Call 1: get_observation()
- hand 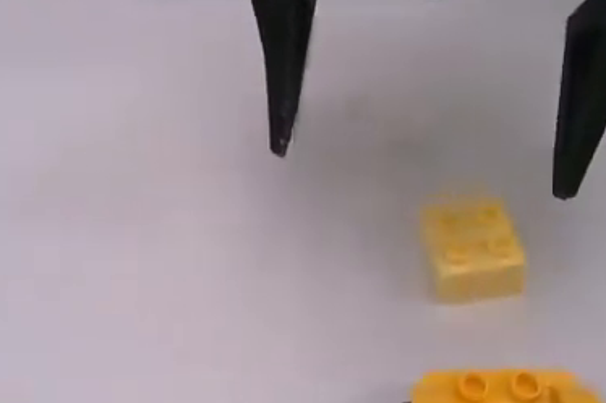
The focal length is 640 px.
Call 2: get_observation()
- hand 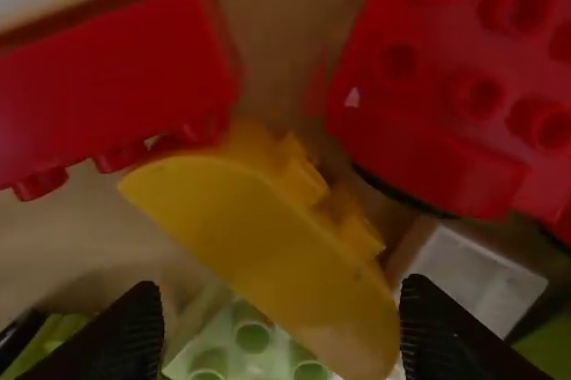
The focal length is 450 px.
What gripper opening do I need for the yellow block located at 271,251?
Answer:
I'd estimate 2.6 centimeters.
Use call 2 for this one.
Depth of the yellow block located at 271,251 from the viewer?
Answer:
Close to 7.9 centimeters.
